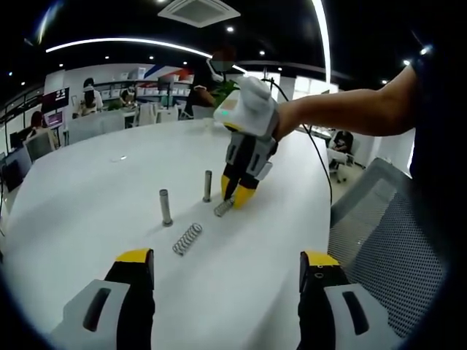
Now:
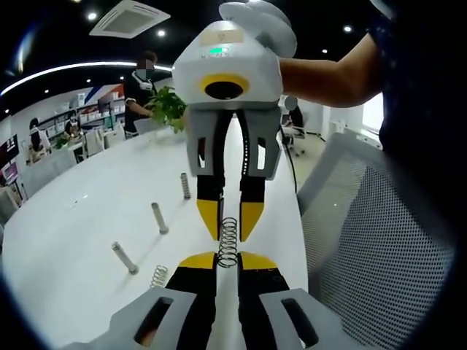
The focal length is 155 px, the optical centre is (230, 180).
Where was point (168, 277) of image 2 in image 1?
[200, 236]
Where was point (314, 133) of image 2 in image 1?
[359, 165]
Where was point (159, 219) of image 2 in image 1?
[207, 188]
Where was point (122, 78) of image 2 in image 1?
[185, 63]
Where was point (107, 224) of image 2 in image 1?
[151, 182]
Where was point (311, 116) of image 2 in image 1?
[361, 145]
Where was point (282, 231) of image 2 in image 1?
[311, 231]
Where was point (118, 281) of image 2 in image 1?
[147, 229]
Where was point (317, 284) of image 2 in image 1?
hidden
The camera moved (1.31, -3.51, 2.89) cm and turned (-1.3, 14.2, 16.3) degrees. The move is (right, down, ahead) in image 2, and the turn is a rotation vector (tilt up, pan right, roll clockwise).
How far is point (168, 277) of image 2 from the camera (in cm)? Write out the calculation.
Same point in image 1: (200, 236)
Lens distortion: too large to triangulate
Depth by eye ≈ 16.2 cm
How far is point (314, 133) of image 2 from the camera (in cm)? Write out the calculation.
Same point in image 1: (359, 165)
Lens distortion: too large to triangulate
Depth by eye ≈ 481.6 cm
